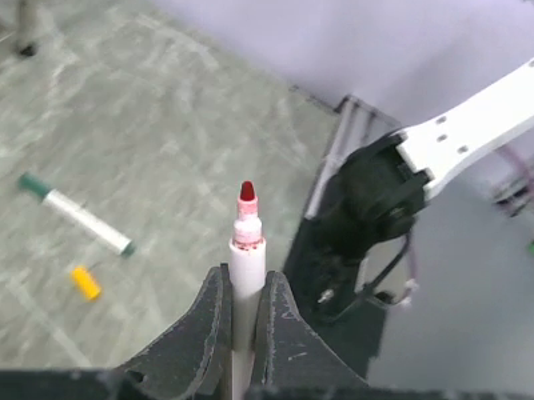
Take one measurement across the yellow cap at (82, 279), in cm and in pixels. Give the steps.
True size ≈ 3.2 cm
Endpoints: (75, 269), (96, 298)
Size in the image = √((96 − 75)² + (298 − 269)²) = 36 px
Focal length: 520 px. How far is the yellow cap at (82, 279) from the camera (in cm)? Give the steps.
Depth = focal length × true size ÷ size in the image = 520 × 3.2 ÷ 36 = 46.2 cm
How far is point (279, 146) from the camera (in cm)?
67.1
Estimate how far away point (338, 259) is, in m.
0.57
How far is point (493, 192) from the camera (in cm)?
81.7
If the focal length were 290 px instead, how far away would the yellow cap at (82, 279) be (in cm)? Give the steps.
Depth = focal length × true size ÷ size in the image = 290 × 3.2 ÷ 36 = 25.8 cm
